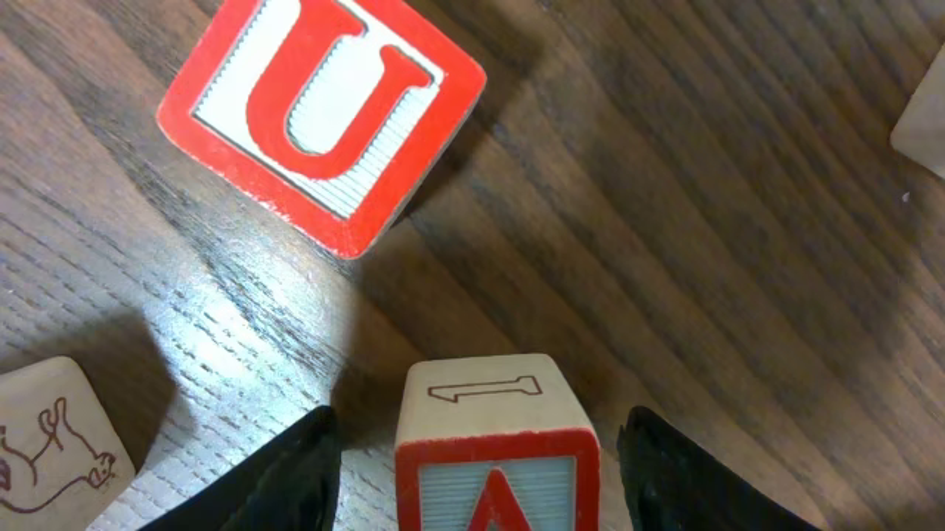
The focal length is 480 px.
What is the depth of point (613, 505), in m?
0.105
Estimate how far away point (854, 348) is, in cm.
10.3
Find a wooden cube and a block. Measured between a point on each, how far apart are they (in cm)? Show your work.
Wooden cube: at (920, 127), depth ≈ 8.9 cm
Block: at (496, 455), depth ≈ 6.8 cm
Offset in the image plane ≈ 9.6 cm
Depth offset = 8.9 − 6.8 = 2.1 cm
Total distance = √(offset in the image plane² + depth offset²) = √(9.6² + 2.1²) = 9.8 cm
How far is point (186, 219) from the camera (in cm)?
8.8
